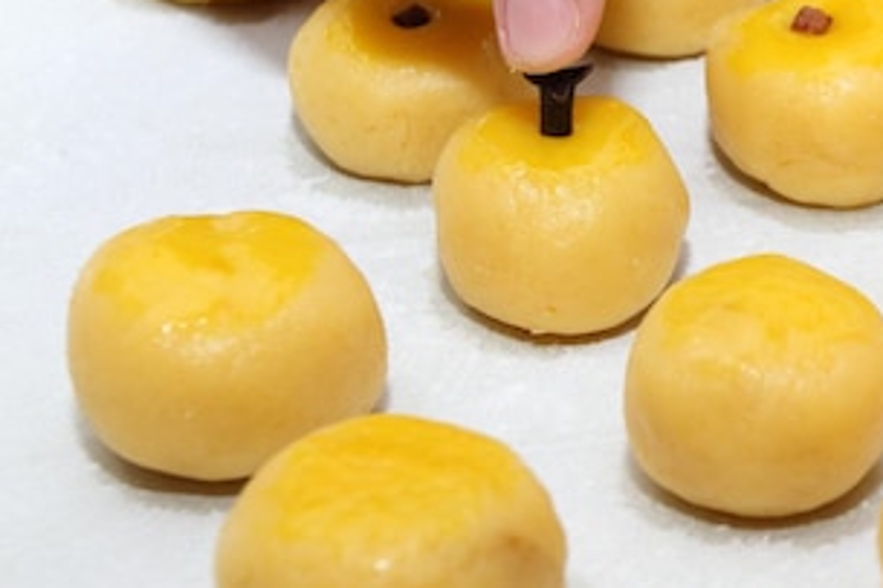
is the glazed dough ball at (392, 569) behind the spot at (606, 169) depth-wise no
what is distance of the spot at (838, 314) to the camera
Report lengths in inches. 12.8
Could you tell me how far apart the spot at (180, 15) and the glazed dough ball at (392, 569) really are (inches)? 5.1
Where along the depth axis is the spot at (30, 375), counting from the camera (inches)? 13.4
Tell me the distance between the spot at (30, 375) and the spot at (606, 169). Report lengths in inches. 2.5
depth of the spot at (180, 15)
Report lengths in inches. 15.8
